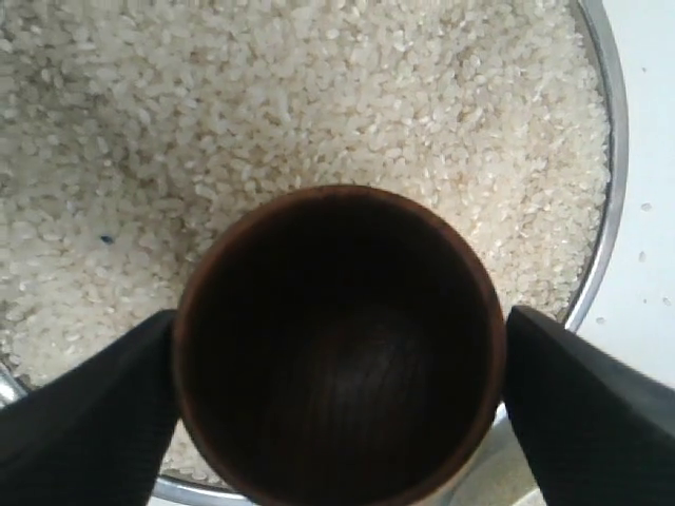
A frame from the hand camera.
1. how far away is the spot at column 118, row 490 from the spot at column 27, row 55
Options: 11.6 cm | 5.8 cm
11.6 cm
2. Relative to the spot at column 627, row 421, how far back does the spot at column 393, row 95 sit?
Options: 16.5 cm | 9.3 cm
9.3 cm
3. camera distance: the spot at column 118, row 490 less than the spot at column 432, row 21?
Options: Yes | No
Yes
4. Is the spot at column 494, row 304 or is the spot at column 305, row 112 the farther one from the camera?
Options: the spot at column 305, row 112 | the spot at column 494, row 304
the spot at column 305, row 112
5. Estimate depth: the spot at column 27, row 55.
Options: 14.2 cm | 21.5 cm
14.2 cm
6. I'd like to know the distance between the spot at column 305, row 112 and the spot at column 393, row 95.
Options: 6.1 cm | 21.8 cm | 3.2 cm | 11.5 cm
3.2 cm
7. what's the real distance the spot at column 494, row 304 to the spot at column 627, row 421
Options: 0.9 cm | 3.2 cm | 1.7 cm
3.2 cm
